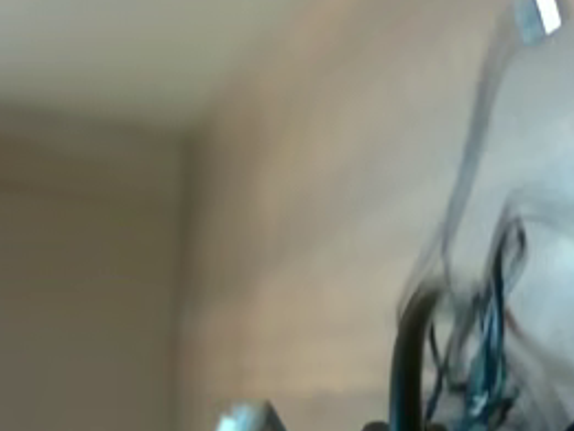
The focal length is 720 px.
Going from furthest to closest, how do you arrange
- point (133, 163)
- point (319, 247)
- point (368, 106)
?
point (133, 163), point (319, 247), point (368, 106)

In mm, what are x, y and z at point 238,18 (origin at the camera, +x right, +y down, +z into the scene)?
(-49, -211, 777)

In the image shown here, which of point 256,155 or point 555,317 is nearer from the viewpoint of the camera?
point 555,317

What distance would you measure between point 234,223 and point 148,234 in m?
0.23

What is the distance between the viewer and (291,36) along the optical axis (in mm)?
732

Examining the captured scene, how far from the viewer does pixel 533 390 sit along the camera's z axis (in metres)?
0.37

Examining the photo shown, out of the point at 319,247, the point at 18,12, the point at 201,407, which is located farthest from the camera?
the point at 201,407

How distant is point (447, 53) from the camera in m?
0.47

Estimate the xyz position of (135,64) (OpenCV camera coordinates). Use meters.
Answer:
(-0.175, -0.180, 0.885)

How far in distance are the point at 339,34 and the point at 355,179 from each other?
0.14 metres

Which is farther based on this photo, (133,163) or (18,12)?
(133,163)

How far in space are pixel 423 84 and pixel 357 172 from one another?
0.11 m

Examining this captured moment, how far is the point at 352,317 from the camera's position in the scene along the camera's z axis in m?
0.56

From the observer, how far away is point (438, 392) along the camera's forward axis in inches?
17.60

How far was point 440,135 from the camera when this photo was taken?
1.538 feet

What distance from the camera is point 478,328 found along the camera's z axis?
0.41 meters

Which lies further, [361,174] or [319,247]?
[319,247]

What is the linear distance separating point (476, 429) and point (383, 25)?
1.027 feet

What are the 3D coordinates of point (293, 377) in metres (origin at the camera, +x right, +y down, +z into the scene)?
(0.009, 0.145, 0.655)

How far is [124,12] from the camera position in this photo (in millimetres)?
771

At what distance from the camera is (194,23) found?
0.79 metres

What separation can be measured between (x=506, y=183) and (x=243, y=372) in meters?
0.45

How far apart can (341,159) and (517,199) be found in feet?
0.75
